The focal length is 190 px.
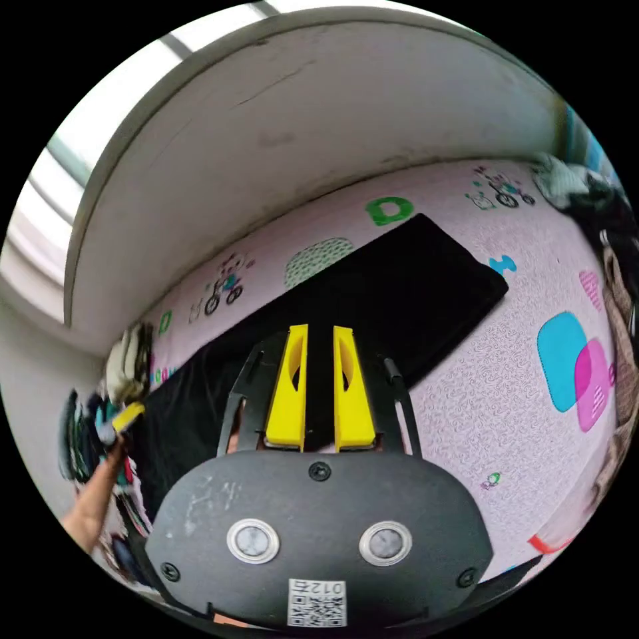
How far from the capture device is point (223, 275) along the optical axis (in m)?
0.49

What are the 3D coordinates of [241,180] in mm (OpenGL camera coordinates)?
(-210, 383, -381)

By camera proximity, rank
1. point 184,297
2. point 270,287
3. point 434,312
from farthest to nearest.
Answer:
point 184,297 → point 270,287 → point 434,312

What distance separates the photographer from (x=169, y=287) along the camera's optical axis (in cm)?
63.8

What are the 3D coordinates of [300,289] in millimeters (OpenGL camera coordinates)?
(-39, 66, -343)

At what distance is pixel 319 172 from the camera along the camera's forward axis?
15.70 inches

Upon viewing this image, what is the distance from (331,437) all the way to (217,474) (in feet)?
0.65

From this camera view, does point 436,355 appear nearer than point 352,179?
Yes

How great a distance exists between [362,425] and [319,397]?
0.18 metres

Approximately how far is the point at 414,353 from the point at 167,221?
74.6 centimetres

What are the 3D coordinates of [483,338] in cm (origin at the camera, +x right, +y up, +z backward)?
(19.8, -1.5, -17.9)

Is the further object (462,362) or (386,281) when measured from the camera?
(386,281)

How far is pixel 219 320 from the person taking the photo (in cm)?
41.8

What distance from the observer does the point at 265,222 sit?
0.51m

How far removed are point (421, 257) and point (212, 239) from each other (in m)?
0.60

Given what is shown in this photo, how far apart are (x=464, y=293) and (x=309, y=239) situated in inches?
12.88

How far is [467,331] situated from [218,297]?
536mm

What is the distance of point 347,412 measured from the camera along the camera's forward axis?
0.07m

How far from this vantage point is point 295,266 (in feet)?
1.25

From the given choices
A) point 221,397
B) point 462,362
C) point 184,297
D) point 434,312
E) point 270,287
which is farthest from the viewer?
point 184,297

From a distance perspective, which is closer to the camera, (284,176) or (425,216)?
(425,216)

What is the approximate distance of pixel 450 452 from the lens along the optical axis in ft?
0.49

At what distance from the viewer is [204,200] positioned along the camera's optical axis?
40.9 centimetres
